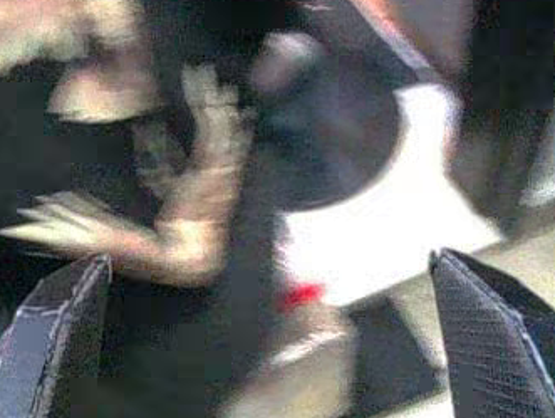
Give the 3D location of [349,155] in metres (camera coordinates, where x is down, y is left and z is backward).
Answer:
(-0.071, -0.092, -0.917)

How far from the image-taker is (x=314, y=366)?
68.5 centimetres

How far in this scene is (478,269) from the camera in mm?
105

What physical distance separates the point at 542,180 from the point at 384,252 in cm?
20.2

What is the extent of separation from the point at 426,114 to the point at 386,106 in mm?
54

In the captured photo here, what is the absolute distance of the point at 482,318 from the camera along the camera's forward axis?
0.098 meters

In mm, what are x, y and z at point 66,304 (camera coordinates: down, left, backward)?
(12, 27, -86)

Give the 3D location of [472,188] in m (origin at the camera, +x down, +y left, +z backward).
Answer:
(-0.026, -0.238, -0.889)

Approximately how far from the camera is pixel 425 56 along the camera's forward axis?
0.989 m

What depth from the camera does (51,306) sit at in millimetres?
89

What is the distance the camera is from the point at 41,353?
3.20 inches

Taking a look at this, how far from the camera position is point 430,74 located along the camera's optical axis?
97.5cm

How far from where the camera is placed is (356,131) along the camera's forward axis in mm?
936

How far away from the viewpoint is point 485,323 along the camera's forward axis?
97mm
